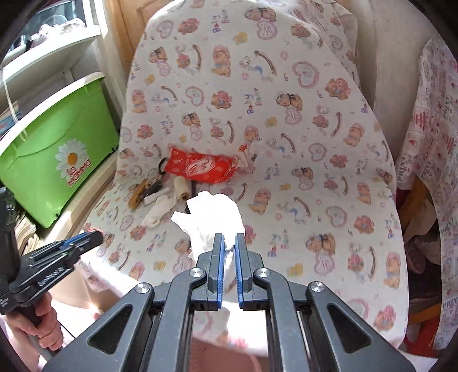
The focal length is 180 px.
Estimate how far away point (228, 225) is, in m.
0.13
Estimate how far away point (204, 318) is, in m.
0.15
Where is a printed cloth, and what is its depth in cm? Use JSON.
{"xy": [248, 80], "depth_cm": 20.3}
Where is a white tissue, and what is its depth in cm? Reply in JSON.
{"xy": [213, 213], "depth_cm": 14.1}
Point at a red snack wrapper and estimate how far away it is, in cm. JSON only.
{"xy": [205, 168], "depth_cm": 30.6}
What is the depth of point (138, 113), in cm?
26.6
